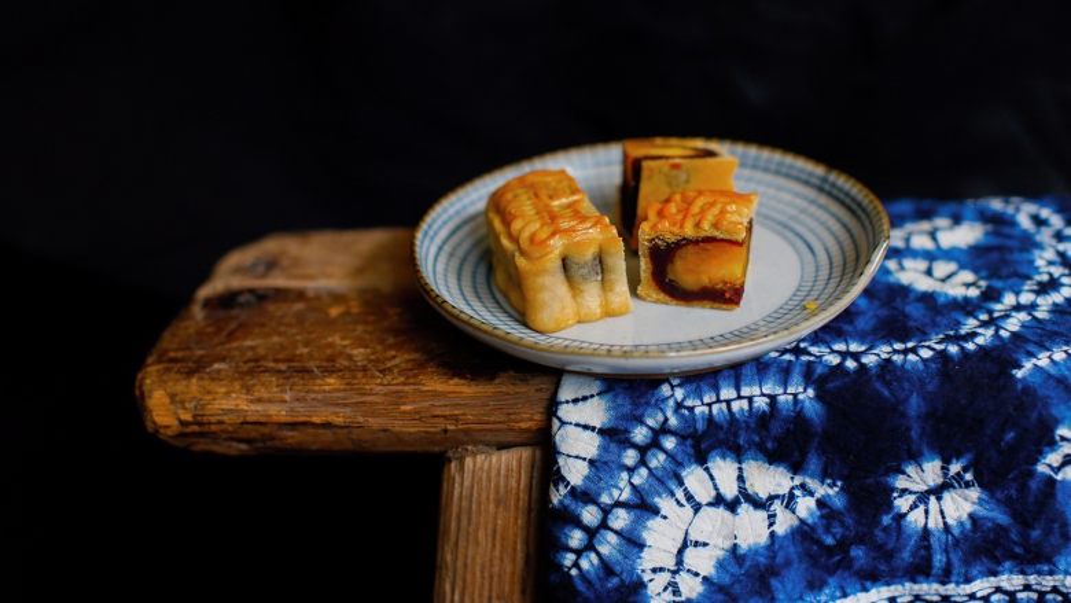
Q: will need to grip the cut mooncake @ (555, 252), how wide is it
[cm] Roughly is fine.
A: 4 centimeters
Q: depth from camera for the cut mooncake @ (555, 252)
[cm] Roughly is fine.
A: 50 centimeters
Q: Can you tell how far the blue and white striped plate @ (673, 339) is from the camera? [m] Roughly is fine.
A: 0.50 meters
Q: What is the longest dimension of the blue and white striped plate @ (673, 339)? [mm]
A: 169 millimeters
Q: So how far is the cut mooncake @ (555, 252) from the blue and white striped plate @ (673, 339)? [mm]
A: 50 millimeters
